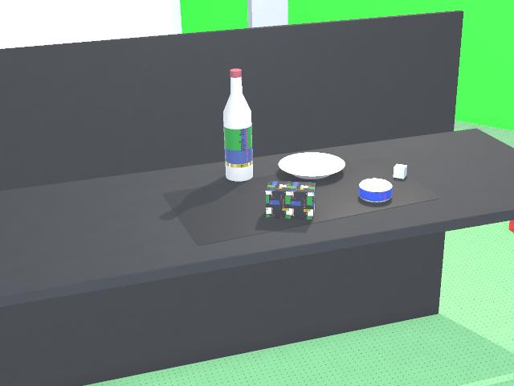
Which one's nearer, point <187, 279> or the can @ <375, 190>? the can @ <375, 190>
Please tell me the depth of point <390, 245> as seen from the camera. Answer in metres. 2.68 metres
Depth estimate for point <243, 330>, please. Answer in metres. 2.62 metres
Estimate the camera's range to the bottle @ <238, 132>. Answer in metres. 1.99 metres
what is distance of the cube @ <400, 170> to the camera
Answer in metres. 2.03 metres
